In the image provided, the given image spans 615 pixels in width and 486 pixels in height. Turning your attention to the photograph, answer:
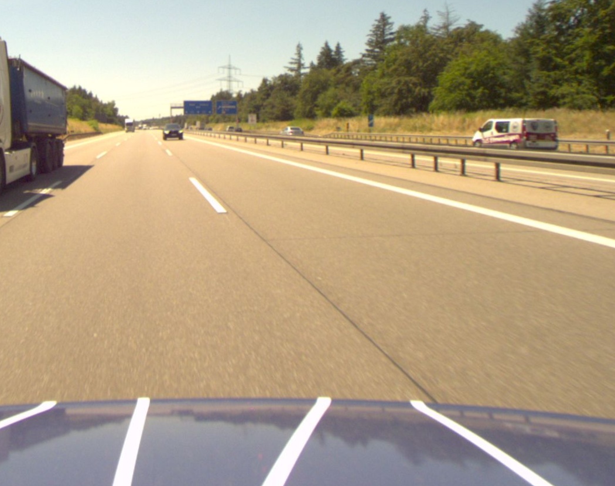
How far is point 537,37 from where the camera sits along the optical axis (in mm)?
70458

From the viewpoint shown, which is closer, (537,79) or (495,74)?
(537,79)

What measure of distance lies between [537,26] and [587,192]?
64.0 metres

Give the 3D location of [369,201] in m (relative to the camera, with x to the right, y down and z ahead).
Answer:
(1.10, -0.89, 11.78)

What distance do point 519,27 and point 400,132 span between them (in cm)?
3220

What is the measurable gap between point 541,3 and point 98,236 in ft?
243

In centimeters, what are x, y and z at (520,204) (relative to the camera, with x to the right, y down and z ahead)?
(371, -85, 1169)

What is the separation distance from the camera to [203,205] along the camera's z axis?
1085cm

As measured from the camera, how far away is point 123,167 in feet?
64.1

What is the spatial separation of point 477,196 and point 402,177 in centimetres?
405

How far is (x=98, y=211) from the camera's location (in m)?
9.82

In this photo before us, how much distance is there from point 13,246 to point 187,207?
4226mm

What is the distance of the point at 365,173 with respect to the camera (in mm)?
17593

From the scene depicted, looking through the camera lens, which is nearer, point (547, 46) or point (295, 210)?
point (295, 210)

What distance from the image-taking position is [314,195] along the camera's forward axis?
41.0 feet

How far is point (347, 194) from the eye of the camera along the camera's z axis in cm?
1278

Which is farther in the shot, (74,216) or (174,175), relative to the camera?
(174,175)

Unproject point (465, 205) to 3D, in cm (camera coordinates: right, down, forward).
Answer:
(269, -79, 1130)

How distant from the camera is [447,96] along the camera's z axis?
80.2 metres

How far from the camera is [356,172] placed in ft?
59.0

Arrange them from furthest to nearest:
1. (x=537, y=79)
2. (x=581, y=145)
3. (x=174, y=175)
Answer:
1. (x=537, y=79)
2. (x=581, y=145)
3. (x=174, y=175)

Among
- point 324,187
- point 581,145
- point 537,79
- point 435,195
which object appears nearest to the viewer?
point 435,195

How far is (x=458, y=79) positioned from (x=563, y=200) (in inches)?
2655
